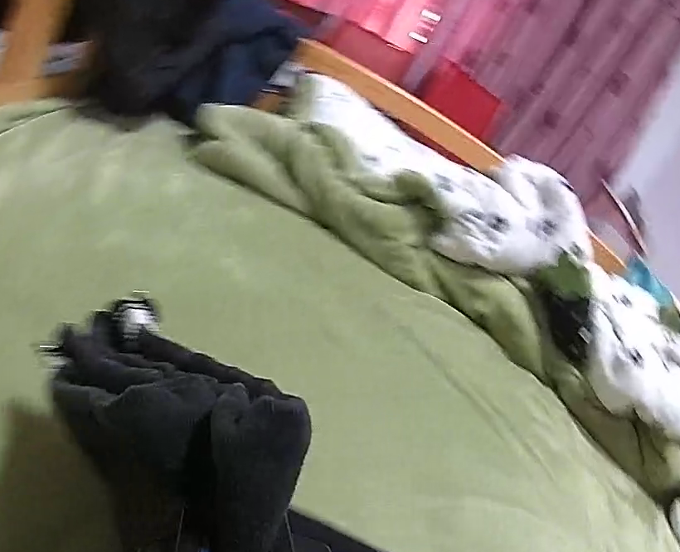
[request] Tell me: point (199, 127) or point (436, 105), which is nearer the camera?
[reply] point (199, 127)
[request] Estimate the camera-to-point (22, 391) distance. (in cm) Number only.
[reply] 27.7
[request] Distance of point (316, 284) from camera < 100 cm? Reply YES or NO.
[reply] YES.
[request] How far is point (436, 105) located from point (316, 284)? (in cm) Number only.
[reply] 180.8
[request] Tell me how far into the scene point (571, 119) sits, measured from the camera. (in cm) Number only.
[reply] 239.9
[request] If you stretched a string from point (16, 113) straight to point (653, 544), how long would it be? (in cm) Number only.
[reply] 119.4
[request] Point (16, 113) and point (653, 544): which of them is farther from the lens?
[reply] point (653, 544)
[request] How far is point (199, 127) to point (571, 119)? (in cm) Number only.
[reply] 221.7
